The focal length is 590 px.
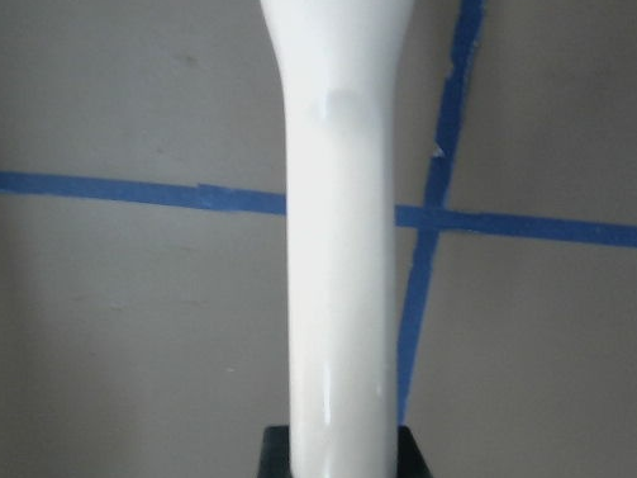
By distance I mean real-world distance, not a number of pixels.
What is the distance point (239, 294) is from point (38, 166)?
10.6cm

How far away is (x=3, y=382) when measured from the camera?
298 millimetres

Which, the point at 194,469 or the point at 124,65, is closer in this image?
the point at 124,65

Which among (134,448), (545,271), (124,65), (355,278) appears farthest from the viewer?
(134,448)

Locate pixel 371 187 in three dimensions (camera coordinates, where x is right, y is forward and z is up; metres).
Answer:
(0.012, 0.128, 0.011)

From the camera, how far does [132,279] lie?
10.78 inches

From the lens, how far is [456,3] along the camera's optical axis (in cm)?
22.4

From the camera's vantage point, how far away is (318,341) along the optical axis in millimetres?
127

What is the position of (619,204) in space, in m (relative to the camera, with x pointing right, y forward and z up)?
(0.128, 0.252, 0.014)

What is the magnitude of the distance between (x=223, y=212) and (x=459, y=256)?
0.351 ft

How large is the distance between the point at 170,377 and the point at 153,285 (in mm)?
51

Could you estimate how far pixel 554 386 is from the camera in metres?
0.286

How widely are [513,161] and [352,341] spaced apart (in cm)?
15.1

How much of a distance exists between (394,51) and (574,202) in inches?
6.03

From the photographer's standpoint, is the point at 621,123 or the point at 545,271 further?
the point at 545,271

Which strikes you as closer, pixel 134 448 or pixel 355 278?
pixel 355 278

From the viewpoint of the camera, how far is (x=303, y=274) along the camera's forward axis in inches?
5.10

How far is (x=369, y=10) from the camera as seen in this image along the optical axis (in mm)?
127

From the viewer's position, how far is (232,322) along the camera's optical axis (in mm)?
280

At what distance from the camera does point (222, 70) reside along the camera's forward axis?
237 mm

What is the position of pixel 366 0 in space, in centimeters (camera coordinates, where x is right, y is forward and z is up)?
(1.0, 12.6, 5.1)

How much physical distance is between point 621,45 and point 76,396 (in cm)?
29.6

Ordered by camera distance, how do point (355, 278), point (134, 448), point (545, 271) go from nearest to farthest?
1. point (355, 278)
2. point (545, 271)
3. point (134, 448)
